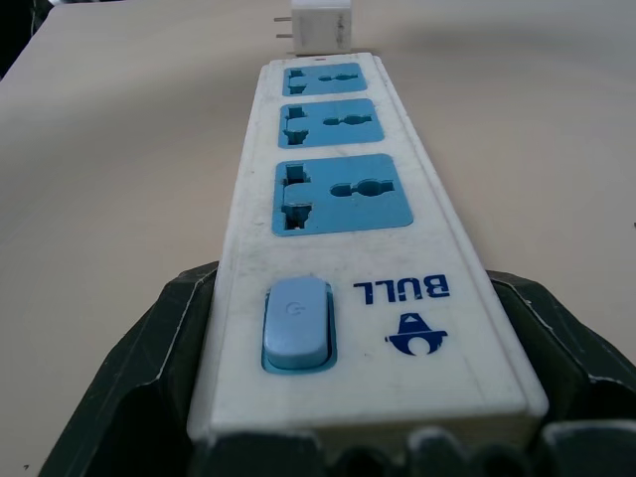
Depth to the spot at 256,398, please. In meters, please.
about 0.061 m
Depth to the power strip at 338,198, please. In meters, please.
about 0.097 m
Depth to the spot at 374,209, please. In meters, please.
about 0.092 m
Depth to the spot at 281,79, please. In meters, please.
about 0.161 m
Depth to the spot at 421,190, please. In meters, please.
about 0.098 m
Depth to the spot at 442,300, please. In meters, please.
about 0.071 m
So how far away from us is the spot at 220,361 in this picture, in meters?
about 0.065 m
